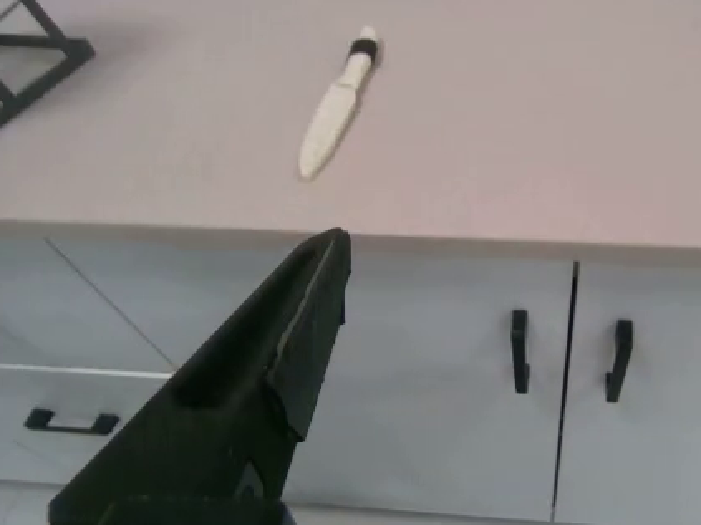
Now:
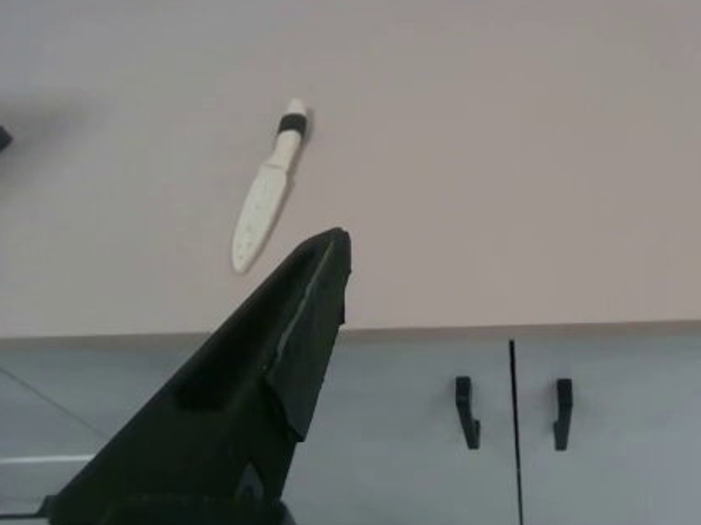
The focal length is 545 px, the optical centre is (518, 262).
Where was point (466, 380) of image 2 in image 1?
[523, 313]
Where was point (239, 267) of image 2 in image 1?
[305, 173]
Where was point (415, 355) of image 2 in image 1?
[473, 277]
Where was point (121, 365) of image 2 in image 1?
[184, 263]
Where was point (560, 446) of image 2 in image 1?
[612, 398]
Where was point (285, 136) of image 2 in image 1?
[356, 58]
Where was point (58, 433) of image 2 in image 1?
[118, 340]
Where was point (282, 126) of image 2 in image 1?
[353, 49]
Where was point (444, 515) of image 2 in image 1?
[479, 474]
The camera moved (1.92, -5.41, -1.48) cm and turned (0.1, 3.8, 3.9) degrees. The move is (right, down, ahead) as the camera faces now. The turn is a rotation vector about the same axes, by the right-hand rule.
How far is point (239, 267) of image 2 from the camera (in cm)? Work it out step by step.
In image 1: (305, 173)
Lens distortion: small
Corrected for the turn = (305, 173) rotated by (-0.1, -3.8, -3.9) degrees = (256, 188)
Disparity in y = 188 - 267 = -79 px
Pixels from centre = 188 - 262 = -74 px
Depth = (focal length * move down - pixels from centre * move ahead) / disparity = (545 * (-5.41) - (-74) * (-1.48)) / (-79) = (-2948.45 - 109.52) / (-79) = -3057.97 / (-79) = 38.7 cm
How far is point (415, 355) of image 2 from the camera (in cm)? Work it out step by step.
In image 1: (473, 277)
Lens distortion: small
Corrected for the turn = (473, 277) rotated by (-0.1, -3.8, -3.9) degrees = (438, 282)
Disparity in y = 282 - 355 = -73 px
Pixels from centre = 282 - 262 = 20 px
Depth = (focal length * move down - pixels from centre * move ahead) / disparity = (545 * (-5.41) - 20 * (-1.48)) / (-73) = (-2948.45 - (-29.6)) / (-73) = -2918.85 / (-73) = 40.0 cm
